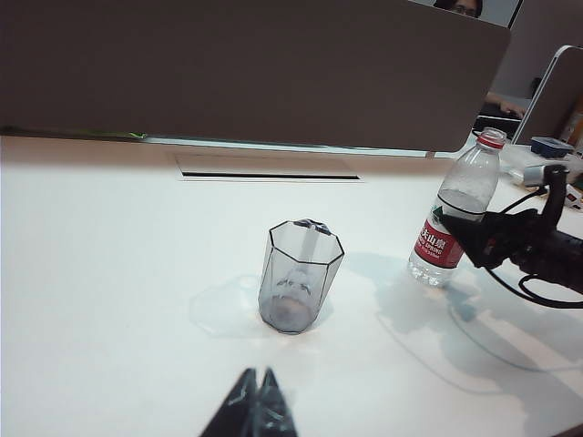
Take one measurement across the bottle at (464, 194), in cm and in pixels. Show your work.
True size ≈ 22.9 cm
Opposite edges: (423, 282), (495, 129)
Apparent size = √((495 − 423)² + (282 − 129)²) = 169 px
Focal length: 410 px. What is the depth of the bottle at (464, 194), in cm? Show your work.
Depth = focal length × true size ÷ apparent size = 410 × 22.9 ÷ 169 = 55.6 cm
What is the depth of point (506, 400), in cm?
44.3
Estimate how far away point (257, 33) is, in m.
0.762
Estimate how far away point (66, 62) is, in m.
0.678
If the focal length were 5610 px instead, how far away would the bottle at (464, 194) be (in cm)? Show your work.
Depth = focal length × true size ÷ apparent size = 5610 × 22.9 ÷ 169 = 760.2 cm
